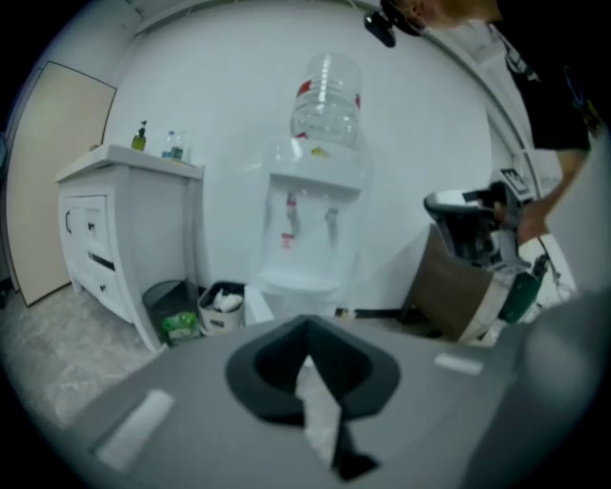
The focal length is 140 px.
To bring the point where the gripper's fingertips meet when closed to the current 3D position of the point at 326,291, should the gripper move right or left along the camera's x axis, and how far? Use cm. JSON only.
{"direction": "right", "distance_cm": 5.4}

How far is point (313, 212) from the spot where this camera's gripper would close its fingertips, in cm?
32.3

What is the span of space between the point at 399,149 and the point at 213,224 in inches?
44.82

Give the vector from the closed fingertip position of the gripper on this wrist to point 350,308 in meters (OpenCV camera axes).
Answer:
(0.272, 0.355, 0.738)

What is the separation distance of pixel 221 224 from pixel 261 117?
59.5 cm

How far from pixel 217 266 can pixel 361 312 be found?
94.5 cm

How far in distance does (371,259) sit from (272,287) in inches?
24.42

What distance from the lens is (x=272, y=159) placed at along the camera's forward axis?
0.333 m

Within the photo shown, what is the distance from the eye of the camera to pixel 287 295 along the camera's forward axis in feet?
1.393

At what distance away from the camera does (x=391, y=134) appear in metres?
0.650

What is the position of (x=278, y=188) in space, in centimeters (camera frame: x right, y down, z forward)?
(-7.5, -14.7, 36.6)

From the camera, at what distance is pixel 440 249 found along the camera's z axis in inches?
27.36

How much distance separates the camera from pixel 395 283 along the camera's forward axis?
2.788 ft

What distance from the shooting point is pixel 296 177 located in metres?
0.352

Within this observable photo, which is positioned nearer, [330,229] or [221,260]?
[330,229]

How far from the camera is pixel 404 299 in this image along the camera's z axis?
0.881m

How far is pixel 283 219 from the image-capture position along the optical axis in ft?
1.306

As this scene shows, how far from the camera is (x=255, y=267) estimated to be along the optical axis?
40.3 cm

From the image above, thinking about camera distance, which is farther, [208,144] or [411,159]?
[411,159]

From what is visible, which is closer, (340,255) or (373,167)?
(340,255)

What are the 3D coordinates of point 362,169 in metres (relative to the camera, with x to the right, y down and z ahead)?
(0.149, -0.199, 0.347)

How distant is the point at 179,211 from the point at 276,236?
1.985 feet

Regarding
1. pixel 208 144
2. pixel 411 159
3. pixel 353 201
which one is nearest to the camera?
pixel 353 201

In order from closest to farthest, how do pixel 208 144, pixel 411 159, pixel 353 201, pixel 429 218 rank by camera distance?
pixel 353 201 < pixel 208 144 < pixel 411 159 < pixel 429 218

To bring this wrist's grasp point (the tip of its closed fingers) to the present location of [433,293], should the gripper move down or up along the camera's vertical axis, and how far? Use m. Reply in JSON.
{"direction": "down", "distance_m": 0.251}

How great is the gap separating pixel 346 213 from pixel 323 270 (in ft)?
0.611

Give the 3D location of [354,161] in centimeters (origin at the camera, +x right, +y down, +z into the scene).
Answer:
(12.7, -21.7, 34.1)
